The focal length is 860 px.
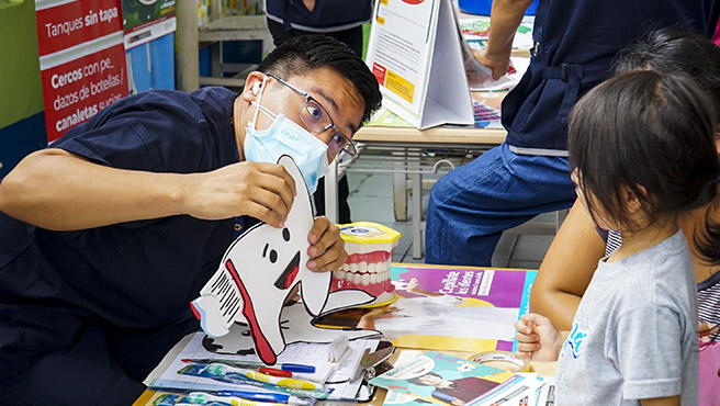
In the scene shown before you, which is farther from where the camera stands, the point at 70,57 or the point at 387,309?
the point at 70,57

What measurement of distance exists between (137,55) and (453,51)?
8.42 feet

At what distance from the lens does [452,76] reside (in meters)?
2.73

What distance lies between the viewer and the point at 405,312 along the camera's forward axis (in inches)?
69.4

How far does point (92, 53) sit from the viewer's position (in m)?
4.16

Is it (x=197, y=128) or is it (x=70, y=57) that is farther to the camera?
(x=70, y=57)

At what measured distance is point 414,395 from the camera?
1.39 meters

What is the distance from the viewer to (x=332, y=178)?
285cm

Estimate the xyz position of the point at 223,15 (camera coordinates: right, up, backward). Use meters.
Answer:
(-1.02, 1.40, -6.41)

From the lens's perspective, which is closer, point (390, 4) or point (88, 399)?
point (88, 399)

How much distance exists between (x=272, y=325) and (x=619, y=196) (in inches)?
24.6

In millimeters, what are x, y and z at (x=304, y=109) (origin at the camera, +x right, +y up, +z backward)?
(-108, 183, -1673)

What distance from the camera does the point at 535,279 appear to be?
1817 mm

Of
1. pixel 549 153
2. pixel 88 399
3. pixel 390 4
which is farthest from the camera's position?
pixel 390 4

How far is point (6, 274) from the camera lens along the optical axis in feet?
5.14

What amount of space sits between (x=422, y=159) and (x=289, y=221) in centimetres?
152

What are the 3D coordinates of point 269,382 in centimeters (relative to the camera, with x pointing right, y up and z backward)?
(-15, -30, -143)

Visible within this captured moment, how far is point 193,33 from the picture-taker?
5402 mm

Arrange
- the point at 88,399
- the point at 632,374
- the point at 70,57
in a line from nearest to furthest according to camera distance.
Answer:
1. the point at 632,374
2. the point at 88,399
3. the point at 70,57

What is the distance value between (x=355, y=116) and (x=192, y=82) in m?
3.90

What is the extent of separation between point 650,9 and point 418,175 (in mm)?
1708

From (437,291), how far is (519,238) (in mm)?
2433

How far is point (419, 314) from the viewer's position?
175 cm
